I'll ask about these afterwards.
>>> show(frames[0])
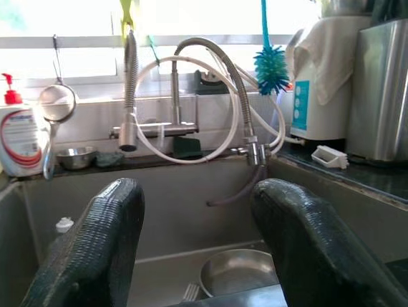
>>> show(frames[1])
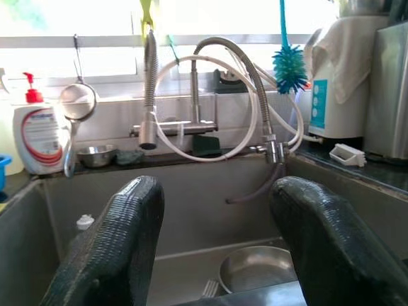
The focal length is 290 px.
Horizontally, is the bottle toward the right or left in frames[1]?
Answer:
left
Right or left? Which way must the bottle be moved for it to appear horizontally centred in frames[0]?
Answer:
right
